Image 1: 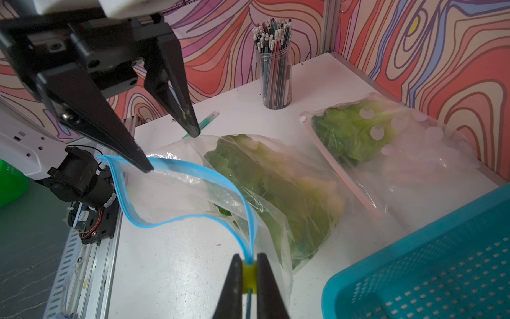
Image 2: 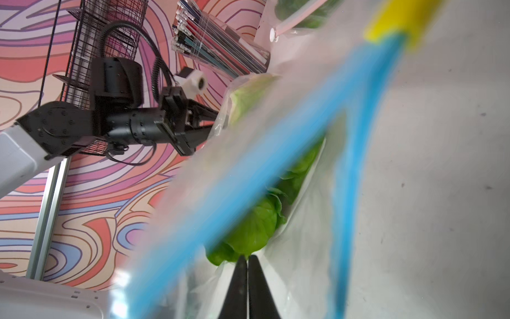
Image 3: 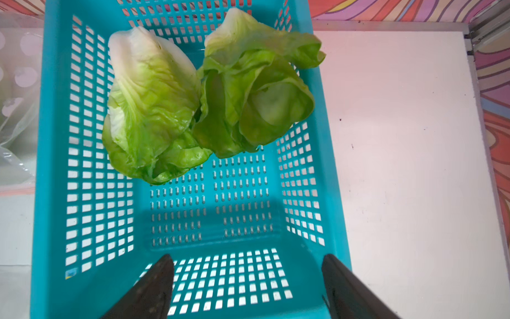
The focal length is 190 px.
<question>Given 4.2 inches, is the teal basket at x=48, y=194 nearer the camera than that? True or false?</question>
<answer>False</answer>
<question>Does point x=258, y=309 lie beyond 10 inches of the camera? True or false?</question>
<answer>False</answer>
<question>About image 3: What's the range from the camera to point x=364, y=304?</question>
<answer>2.6 inches</answer>
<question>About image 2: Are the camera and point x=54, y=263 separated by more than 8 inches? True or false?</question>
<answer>True</answer>
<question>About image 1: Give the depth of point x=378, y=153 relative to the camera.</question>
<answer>13.3 inches</answer>
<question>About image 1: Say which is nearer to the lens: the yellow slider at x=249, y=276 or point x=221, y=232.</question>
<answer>The yellow slider at x=249, y=276</answer>
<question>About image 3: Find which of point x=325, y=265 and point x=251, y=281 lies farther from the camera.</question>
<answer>Point x=251, y=281</answer>
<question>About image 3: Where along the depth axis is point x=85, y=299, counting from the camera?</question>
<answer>6.8 inches</answer>
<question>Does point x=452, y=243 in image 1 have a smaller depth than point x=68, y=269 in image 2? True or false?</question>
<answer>True</answer>
